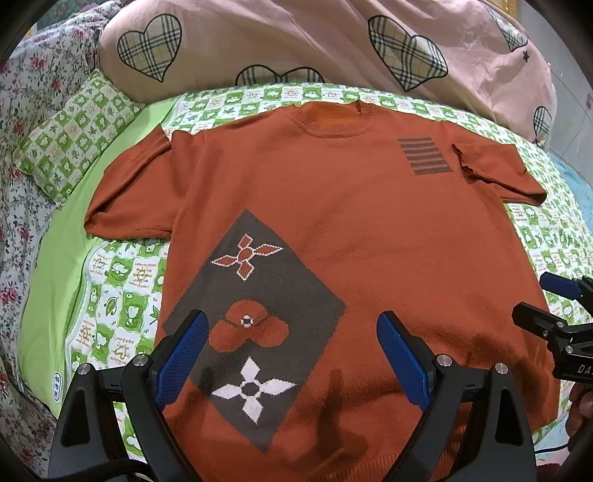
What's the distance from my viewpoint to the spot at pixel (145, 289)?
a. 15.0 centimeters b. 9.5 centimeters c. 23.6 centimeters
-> c. 23.6 centimeters
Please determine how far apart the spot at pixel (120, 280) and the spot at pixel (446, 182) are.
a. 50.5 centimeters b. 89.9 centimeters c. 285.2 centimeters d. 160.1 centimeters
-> a. 50.5 centimeters
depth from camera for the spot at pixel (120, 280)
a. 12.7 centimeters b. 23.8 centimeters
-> b. 23.8 centimeters
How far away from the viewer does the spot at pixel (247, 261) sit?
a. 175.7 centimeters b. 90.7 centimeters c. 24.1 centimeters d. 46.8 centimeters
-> c. 24.1 centimeters
